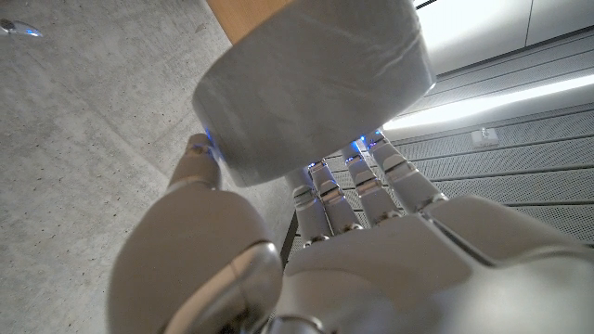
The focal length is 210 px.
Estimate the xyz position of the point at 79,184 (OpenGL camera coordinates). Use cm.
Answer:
(-75.1, -2.2, -70.7)

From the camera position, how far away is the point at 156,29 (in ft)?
3.196

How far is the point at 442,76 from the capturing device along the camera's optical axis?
76.03 inches

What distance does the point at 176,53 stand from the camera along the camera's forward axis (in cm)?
104.0

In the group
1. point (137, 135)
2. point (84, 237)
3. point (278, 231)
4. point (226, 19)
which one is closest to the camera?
point (226, 19)

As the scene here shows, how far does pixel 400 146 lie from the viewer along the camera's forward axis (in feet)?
5.593

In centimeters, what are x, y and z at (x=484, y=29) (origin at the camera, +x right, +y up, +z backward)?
(146.4, 107.2, -162.0)

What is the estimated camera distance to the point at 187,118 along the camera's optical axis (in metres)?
1.044

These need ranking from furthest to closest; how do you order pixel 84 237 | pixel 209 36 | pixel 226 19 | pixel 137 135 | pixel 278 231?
pixel 278 231
pixel 209 36
pixel 137 135
pixel 84 237
pixel 226 19

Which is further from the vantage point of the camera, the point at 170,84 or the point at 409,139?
the point at 409,139

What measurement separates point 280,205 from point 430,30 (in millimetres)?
1813

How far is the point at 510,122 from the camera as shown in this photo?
53.91 inches

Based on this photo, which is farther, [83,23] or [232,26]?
[83,23]

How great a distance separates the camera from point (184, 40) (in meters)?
1.084

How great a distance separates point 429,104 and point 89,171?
7.319 ft

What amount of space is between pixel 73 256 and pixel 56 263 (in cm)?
3.9

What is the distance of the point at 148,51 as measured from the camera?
3.054 feet

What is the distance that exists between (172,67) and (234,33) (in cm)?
74.6

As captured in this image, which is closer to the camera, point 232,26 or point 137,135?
point 232,26

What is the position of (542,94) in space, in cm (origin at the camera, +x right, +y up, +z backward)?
(158.4, 49.5, -133.4)

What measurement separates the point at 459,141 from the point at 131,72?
6.419ft

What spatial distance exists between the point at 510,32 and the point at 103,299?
2.868 m

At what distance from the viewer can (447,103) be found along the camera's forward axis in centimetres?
168.4
